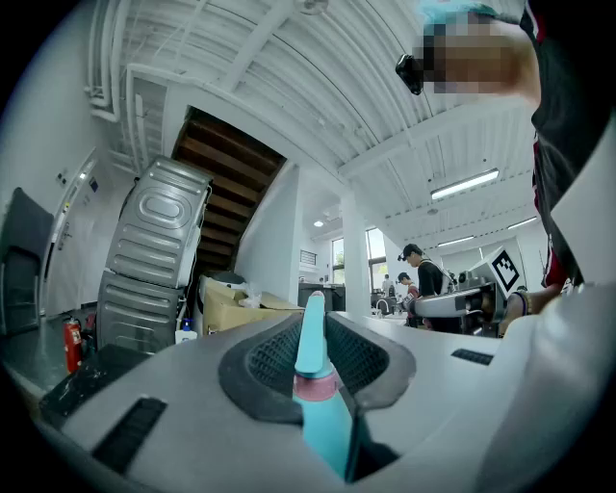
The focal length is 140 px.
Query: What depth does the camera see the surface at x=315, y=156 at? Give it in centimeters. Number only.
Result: 156
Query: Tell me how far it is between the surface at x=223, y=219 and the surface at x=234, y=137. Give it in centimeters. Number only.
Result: 114
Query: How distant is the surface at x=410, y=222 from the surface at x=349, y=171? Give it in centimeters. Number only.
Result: 249
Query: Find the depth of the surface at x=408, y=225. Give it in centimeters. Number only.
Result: 340
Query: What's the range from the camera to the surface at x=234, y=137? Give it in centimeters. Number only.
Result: 133
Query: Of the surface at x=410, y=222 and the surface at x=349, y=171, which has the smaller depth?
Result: surface at x=349, y=171
